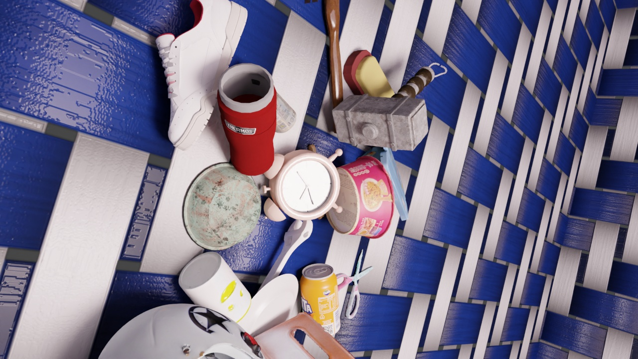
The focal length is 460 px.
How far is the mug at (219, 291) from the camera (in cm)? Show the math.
Edges: (190, 260), (240, 319)
Physical size across the view ~ 13.1 cm
Size in the image = sqrt((240 - 190)**2 + (319 - 260)**2) = 77 px
Depth = focal length * physical size / size in the image = 460 * 13.1 / 77 = 78.3 cm
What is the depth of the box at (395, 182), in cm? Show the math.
Edges: (382, 147), (407, 219)
Physical size across the view ~ 18.1 cm
Size in the image = sqrt((407 - 382)**2 + (219 - 147)**2) = 76 px
Depth = focal length * physical size / size in the image = 460 * 18.1 / 76 = 109.6 cm
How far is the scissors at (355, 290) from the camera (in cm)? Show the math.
Edges: (362, 249), (349, 319)
Physical size across the view ~ 17.2 cm
Size in the image = sqrt((362 - 349)**2 + (319 - 249)**2) = 71 px
Depth = focal length * physical size / size in the image = 460 * 17.2 / 71 = 111.4 cm
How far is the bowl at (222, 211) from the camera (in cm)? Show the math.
Edges: (221, 163), (221, 250)
Physical size across the view ~ 15.1 cm
Size in the image = 250 - 163 = 87 px
Depth = focal length * physical size / size in the image = 460 * 15.1 / 87 = 79.8 cm
